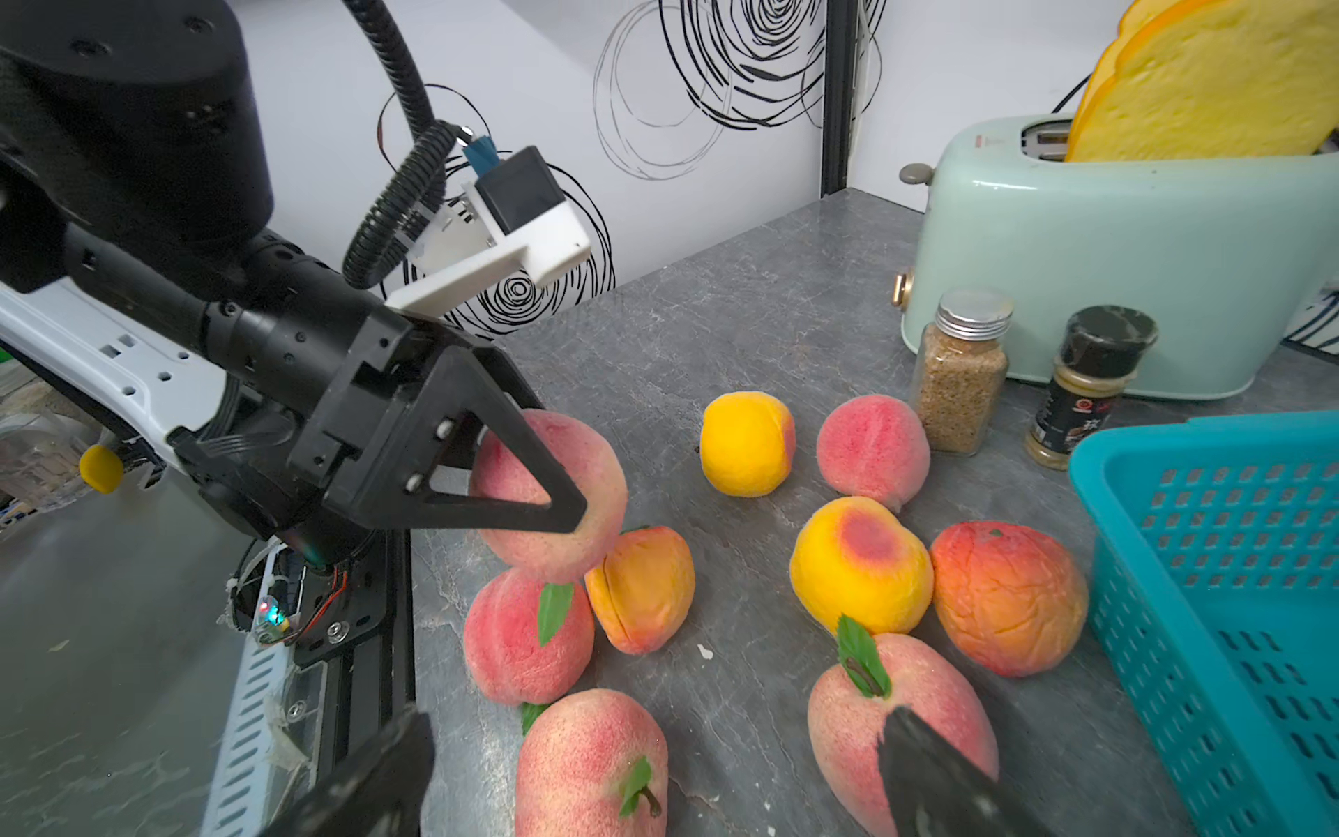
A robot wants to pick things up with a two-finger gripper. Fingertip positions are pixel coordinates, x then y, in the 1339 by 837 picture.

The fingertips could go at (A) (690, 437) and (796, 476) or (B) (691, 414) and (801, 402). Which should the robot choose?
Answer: A

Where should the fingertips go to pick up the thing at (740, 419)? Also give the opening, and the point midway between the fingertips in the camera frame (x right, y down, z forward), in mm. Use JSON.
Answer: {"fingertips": [[690, 453], [809, 445]], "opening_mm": 90, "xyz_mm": [71, 24, 359]}

